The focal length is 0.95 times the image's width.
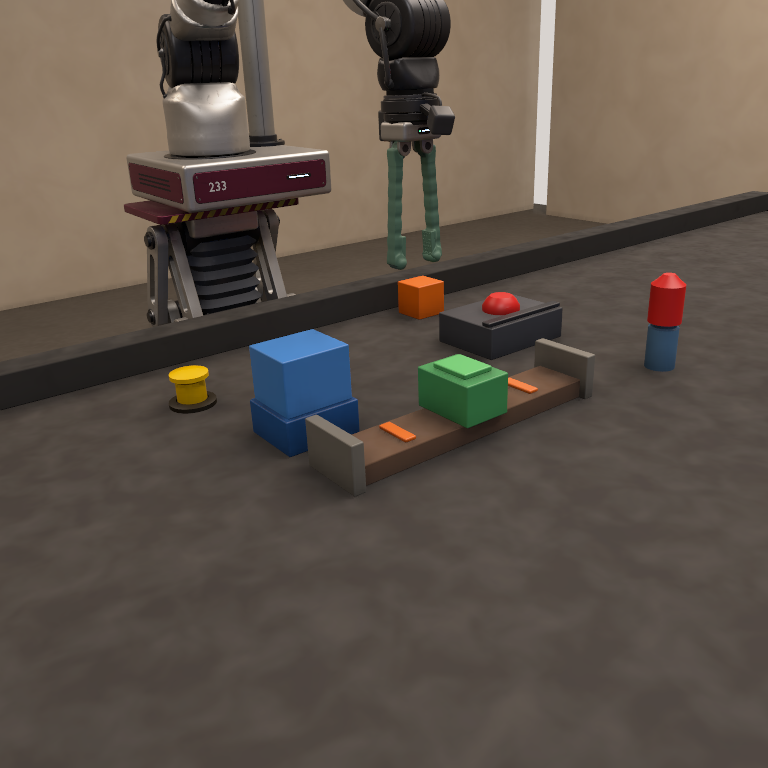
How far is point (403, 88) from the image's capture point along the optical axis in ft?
2.716

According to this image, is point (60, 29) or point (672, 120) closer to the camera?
point (60, 29)

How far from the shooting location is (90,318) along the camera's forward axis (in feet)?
14.307

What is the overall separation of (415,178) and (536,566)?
5.942 m

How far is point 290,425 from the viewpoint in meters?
0.832

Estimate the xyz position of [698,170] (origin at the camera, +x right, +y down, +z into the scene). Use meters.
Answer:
(2.414, -1.639, 5.621)

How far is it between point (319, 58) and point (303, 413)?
5.190 metres

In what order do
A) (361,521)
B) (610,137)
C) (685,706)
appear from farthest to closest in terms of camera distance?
(610,137) → (361,521) → (685,706)

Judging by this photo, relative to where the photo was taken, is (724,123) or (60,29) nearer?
(60,29)

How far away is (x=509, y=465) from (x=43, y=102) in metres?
4.569

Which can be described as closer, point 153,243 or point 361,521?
point 361,521

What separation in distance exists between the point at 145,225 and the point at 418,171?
2420 millimetres

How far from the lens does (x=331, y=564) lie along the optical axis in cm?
65.6

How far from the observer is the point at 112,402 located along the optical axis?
1.016m

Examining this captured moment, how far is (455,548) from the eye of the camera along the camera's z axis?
0.671m

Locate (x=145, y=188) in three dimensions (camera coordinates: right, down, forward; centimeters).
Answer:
(-44.8, -36.7, 137.5)

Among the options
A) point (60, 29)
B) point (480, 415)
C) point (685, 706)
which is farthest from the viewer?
point (60, 29)

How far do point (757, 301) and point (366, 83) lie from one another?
4.967 m

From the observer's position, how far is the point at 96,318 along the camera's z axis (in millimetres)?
4356

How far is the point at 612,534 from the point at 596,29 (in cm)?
631.1

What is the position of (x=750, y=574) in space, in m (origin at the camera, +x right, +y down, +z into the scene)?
(0.311, 0.161, 0.621)

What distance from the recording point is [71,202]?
15.282 ft

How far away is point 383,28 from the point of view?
0.798 metres
